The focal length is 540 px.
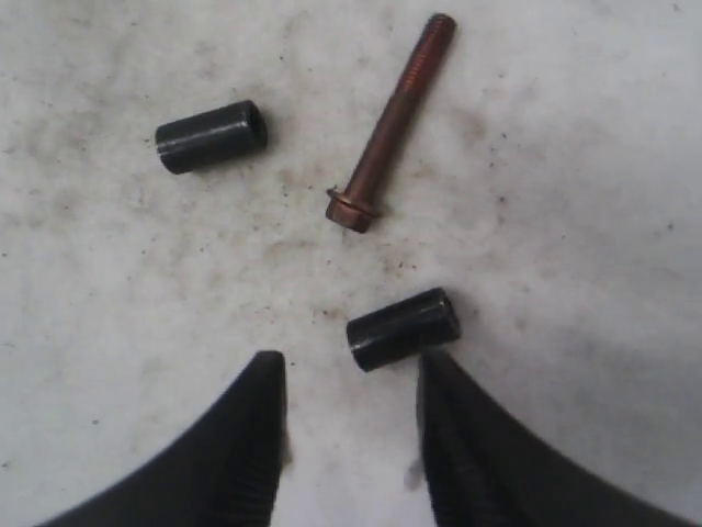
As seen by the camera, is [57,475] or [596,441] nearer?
[596,441]

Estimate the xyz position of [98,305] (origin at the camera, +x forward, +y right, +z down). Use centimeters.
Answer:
(20.8, -9.8, 2.5)

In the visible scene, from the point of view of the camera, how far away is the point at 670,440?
0.17m

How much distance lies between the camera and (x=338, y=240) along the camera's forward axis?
0.19 meters

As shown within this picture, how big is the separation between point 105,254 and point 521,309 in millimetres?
153

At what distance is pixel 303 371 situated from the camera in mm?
193

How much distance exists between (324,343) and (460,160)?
7.9cm

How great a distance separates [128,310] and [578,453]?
0.17 m

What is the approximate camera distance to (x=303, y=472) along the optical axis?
195mm

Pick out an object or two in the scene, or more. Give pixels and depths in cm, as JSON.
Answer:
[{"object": "loose copper bolt", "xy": [388, 121], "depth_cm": 17.3}, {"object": "black sleeve", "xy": [403, 326], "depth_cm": 17.0}]

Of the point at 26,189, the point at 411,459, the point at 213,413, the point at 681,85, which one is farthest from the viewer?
the point at 26,189

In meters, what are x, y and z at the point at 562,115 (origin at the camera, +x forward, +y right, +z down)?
(0.172, 0.067, -0.039)

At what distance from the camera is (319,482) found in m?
0.19

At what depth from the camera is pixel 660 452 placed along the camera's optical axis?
0.17 meters

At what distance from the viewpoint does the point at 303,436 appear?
0.19 metres

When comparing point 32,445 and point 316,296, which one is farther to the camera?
point 32,445

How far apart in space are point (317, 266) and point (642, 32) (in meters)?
0.13

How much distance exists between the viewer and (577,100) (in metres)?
0.17
